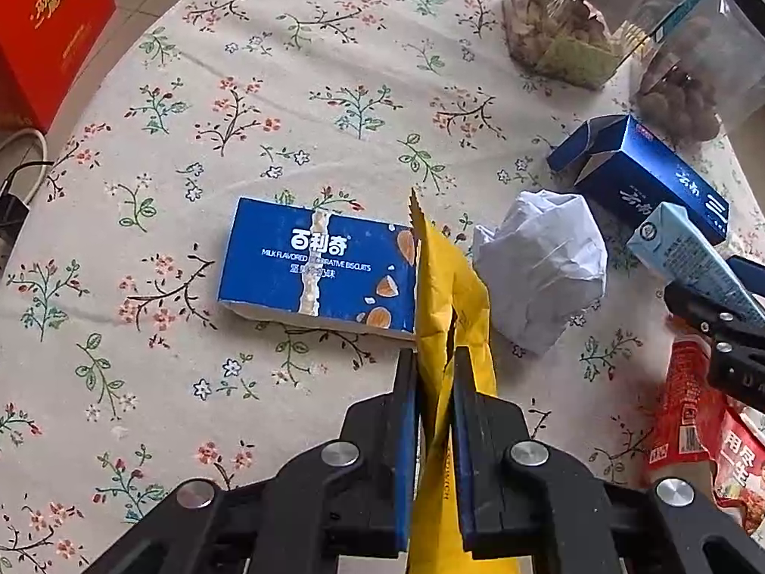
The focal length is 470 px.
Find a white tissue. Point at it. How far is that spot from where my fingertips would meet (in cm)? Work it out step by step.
Where the fingertips would meet: at (433, 372), depth ≈ 13.1 cm
White tissue: at (542, 266), depth ≈ 21.1 cm
Forward = object depth - fingertip depth = 21.1 - 13.1 = 8.0 cm
Right of the fingertips ≈ 5.0 cm
Down from the fingertips ≈ -2.7 cm
Distance = √(forward² + right² + down²) = √(8.0² + 5.0² + (-2.7)²) = 9.8 cm
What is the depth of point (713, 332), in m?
0.190
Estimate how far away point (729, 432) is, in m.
0.227
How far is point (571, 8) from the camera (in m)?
0.292
